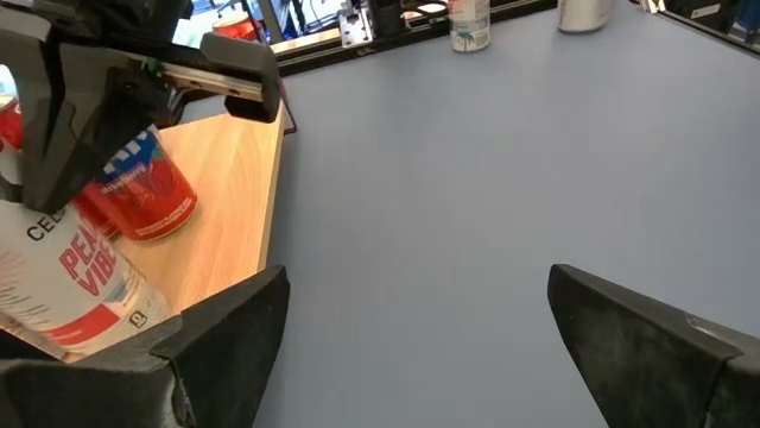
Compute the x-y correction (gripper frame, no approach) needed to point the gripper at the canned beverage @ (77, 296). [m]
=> Left by 0.178m, then down by 0.055m
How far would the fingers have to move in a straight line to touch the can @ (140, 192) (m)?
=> Approx. 0.280m
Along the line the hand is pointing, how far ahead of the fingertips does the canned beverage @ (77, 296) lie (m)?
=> Approx. 0.084m
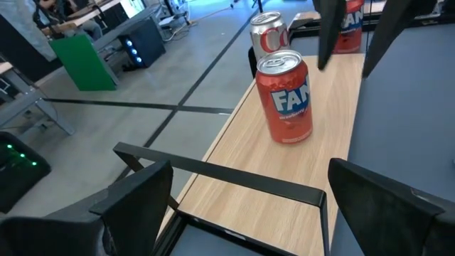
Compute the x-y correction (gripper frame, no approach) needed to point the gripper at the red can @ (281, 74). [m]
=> Right by 0.051m, then up by 0.025m
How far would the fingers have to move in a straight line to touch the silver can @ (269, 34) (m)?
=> Approx. 0.354m
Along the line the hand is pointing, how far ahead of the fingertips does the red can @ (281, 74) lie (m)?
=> Approx. 0.181m
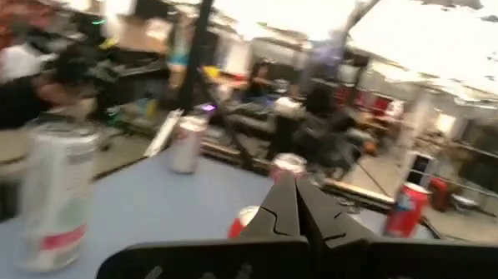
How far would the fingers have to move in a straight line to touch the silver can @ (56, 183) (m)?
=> Approx. 0.265m
